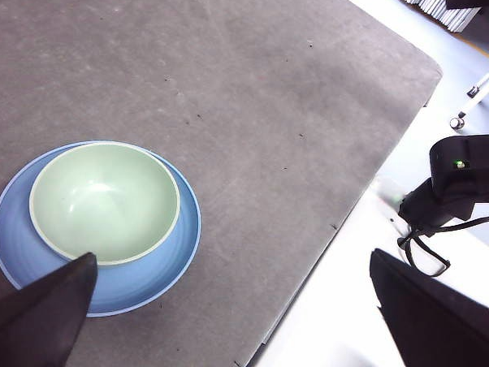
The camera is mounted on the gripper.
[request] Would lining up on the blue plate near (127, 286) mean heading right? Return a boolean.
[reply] False
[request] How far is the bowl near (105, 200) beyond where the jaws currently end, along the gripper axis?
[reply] Roughly 27.8 centimetres
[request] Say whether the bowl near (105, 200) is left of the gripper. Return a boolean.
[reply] True
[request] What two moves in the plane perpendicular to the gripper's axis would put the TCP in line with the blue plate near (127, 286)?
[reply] 10.9 centimetres left and 16.6 centimetres down
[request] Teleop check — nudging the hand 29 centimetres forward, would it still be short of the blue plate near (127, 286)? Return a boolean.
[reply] False
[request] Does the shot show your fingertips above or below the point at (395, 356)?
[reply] Above
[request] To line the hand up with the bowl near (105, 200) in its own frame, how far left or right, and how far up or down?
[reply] 14.9 centimetres left and 10.6 centimetres down
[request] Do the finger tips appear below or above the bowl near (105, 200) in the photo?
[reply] Below
